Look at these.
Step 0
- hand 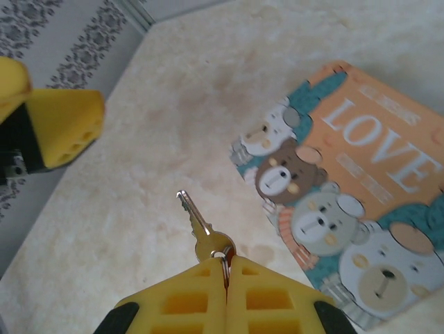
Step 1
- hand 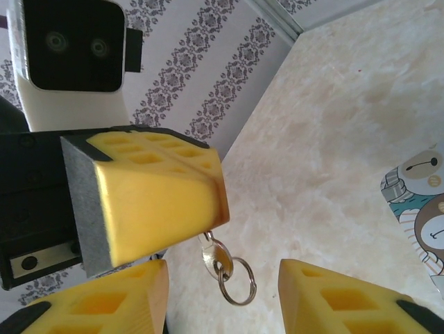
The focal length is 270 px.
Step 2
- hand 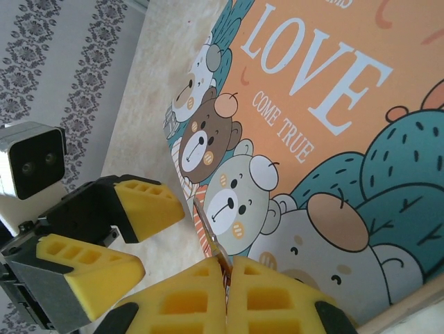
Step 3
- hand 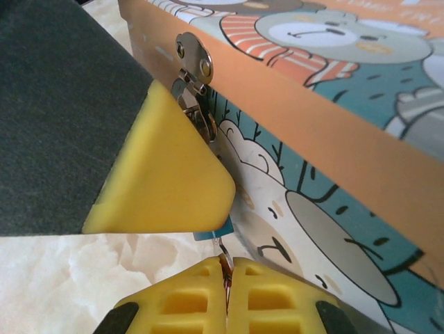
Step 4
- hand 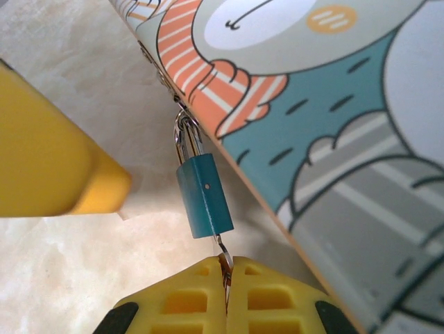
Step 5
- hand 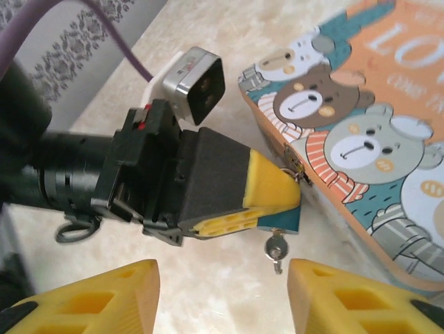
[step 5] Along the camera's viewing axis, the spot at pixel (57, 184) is 0.16 metres out.
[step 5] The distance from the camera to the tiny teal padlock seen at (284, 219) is 0.16 metres.
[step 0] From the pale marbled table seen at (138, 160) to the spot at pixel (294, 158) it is 0.32 metres.
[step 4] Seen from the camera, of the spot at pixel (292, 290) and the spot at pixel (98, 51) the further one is the spot at pixel (98, 51).
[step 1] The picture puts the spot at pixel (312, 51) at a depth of 0.60 metres.
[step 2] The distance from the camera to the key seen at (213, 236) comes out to 0.13 metres.
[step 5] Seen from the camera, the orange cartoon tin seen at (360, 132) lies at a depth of 0.14 metres.
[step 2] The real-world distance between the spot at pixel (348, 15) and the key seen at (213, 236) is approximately 0.10 metres.
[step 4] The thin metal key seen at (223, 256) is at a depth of 0.09 metres.
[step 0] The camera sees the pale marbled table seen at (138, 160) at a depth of 0.46 metres.
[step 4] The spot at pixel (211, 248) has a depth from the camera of 0.11 metres.
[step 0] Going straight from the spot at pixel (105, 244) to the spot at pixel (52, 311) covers 0.13 metres.
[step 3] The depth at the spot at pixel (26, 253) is 0.19 metres.
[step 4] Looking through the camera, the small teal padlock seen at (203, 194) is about 0.08 metres away.
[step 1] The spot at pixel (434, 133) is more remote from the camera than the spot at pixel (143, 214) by 0.20 metres.
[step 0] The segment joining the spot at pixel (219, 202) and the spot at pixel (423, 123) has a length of 0.22 metres.
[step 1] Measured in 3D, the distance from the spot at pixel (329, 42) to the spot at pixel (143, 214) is 0.60 metres.
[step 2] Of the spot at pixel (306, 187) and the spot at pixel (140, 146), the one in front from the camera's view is the spot at pixel (306, 187).
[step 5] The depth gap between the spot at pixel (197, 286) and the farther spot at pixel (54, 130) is 0.37 metres.
